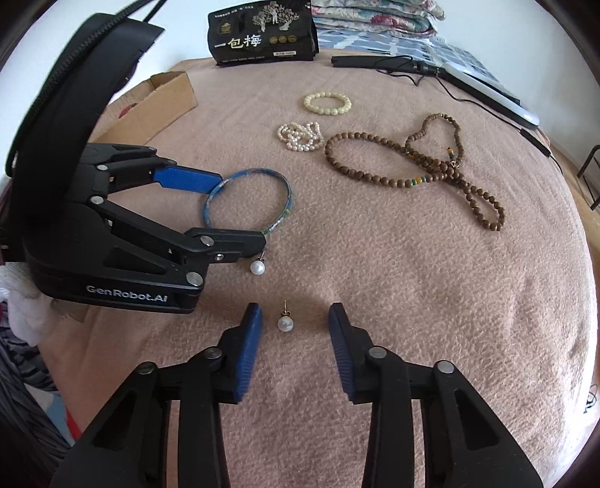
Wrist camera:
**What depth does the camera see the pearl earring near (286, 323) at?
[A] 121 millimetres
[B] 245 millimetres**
A

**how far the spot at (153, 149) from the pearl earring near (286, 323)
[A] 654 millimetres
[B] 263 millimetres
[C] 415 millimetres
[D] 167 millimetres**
D

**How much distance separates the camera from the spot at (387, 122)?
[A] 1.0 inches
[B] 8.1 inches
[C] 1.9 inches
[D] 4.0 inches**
B

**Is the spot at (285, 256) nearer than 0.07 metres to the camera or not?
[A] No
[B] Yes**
A

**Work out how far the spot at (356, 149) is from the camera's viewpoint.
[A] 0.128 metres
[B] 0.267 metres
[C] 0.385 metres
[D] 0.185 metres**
D

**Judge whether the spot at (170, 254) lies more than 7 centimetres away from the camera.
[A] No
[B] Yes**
B

